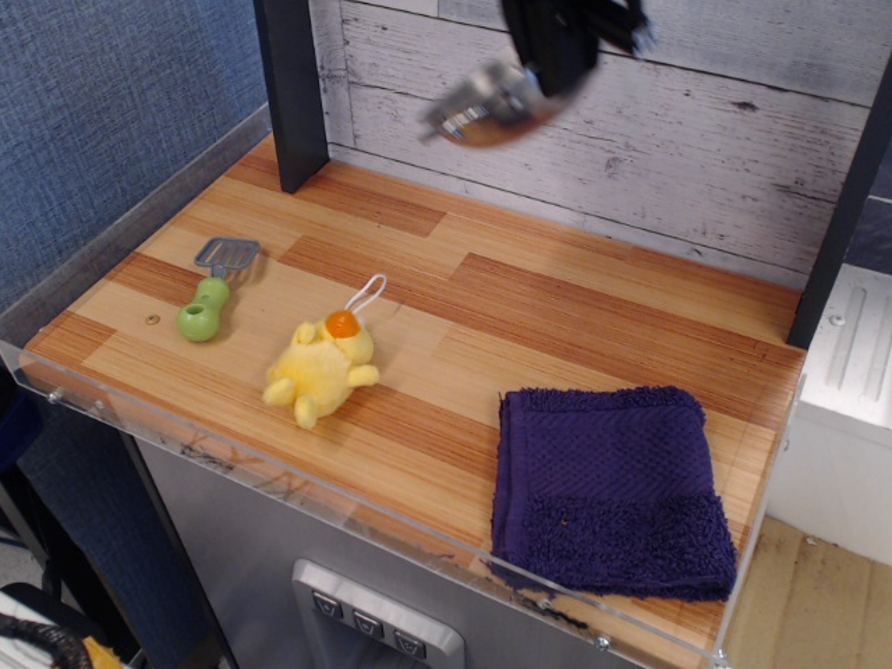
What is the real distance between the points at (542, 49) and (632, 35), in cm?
4.8
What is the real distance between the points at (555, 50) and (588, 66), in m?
0.031
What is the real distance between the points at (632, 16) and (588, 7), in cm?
2.1
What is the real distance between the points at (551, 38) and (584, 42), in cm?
2.5
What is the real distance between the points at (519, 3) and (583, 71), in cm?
4.2
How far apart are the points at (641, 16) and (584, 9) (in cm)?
2.2
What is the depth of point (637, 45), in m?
0.308
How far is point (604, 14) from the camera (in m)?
0.311
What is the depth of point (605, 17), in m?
0.310
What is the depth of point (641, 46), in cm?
31.0
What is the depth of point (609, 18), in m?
0.309
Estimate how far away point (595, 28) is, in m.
0.318
